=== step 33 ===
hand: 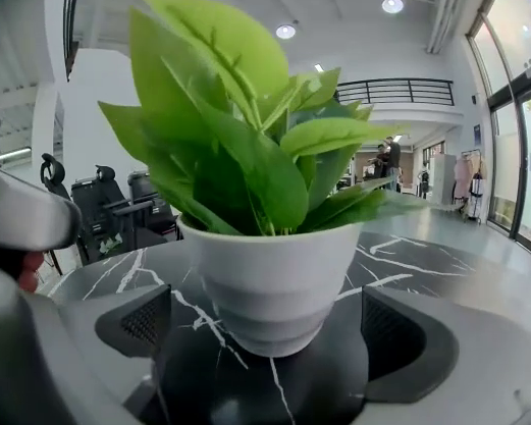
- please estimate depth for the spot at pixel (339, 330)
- 0.097 m
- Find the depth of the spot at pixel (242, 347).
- 0.090 m
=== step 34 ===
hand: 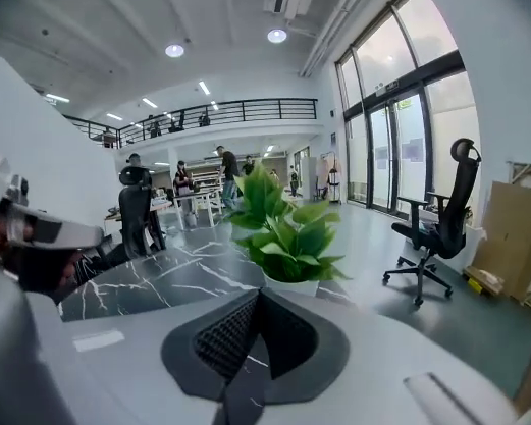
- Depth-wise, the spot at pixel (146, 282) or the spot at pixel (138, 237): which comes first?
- The spot at pixel (146, 282)
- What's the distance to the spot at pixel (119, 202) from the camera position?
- 0.848 m
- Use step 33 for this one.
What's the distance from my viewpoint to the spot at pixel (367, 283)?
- 0.145 m
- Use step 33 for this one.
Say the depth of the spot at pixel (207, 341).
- 0.092 m
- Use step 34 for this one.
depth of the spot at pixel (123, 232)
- 0.923 m
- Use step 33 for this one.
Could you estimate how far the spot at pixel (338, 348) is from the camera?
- 0.082 m
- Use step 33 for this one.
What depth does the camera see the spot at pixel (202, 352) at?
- 0.083 m
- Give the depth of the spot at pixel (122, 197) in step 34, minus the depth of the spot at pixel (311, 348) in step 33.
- 0.767 m
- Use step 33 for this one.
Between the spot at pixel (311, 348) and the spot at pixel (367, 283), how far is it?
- 0.102 m
